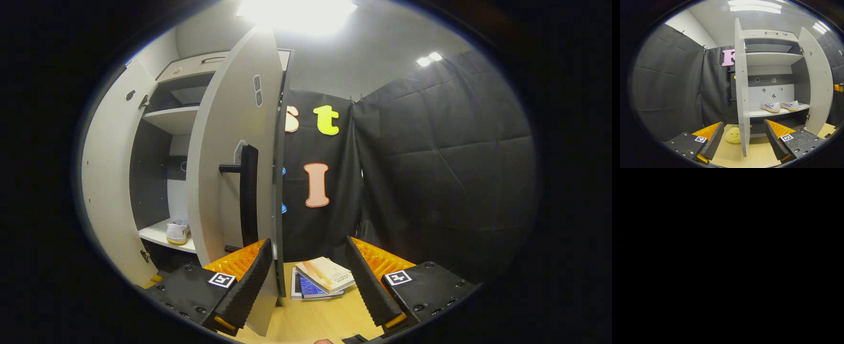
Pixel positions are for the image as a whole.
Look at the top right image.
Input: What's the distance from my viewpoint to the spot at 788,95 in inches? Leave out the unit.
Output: 25.0
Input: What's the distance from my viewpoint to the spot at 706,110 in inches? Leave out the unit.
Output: 42.8
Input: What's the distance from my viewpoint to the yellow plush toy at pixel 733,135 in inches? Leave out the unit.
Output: 21.8
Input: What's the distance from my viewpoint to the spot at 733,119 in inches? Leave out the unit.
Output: 40.4
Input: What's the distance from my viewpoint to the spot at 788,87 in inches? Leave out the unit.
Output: 25.2
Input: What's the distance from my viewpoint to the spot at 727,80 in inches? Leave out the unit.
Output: 43.6
